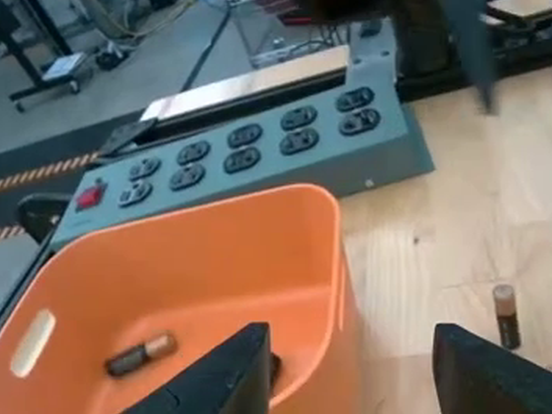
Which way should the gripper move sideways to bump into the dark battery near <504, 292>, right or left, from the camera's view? right
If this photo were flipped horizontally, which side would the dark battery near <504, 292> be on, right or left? left
